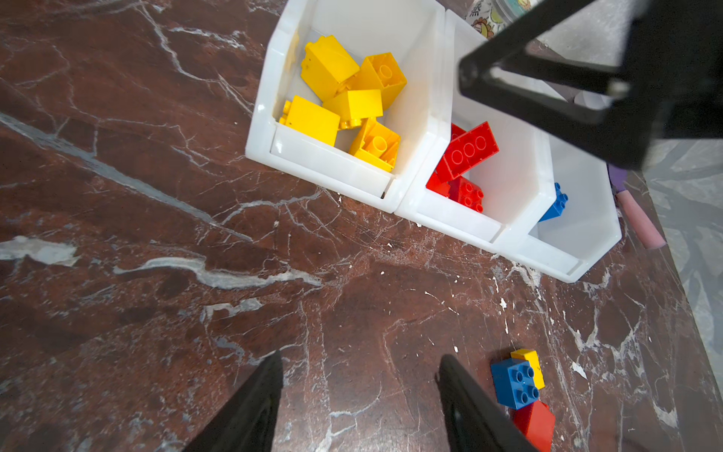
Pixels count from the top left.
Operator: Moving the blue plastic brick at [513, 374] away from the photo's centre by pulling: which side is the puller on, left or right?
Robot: right
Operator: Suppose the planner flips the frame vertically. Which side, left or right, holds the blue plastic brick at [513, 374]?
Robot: right
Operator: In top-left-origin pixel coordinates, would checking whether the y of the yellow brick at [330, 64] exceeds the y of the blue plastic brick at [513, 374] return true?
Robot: no
